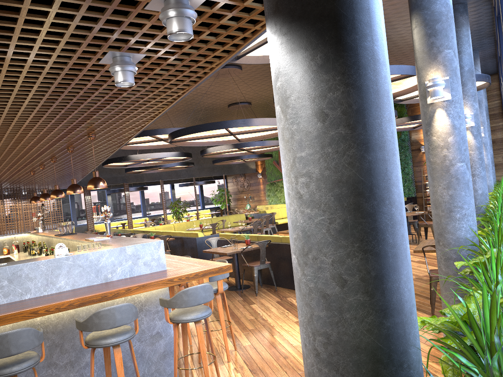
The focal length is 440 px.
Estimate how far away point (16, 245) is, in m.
9.867
